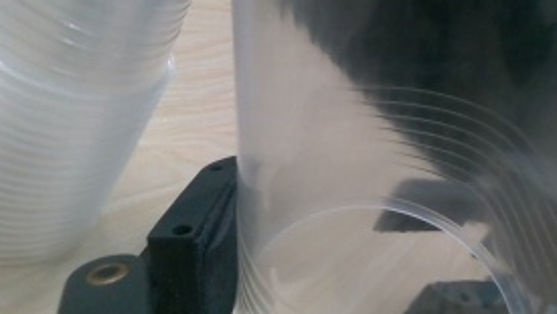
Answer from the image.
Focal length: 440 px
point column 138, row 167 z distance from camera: 0.26 m
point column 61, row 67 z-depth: 0.14 m
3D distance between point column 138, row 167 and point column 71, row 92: 0.12 m
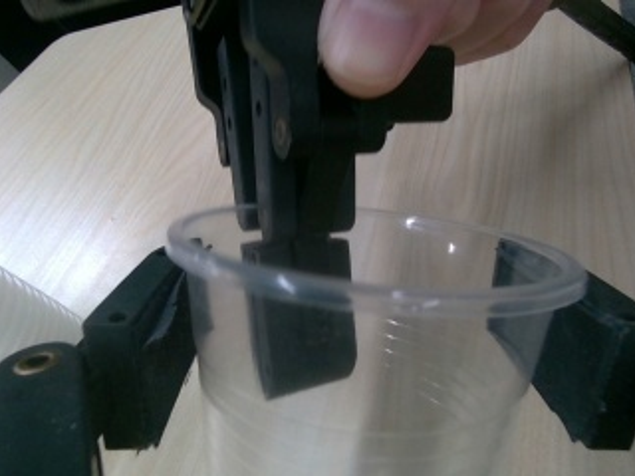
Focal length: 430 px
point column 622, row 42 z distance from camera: 0.19 m
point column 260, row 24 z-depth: 0.08 m
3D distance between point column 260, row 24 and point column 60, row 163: 0.32 m
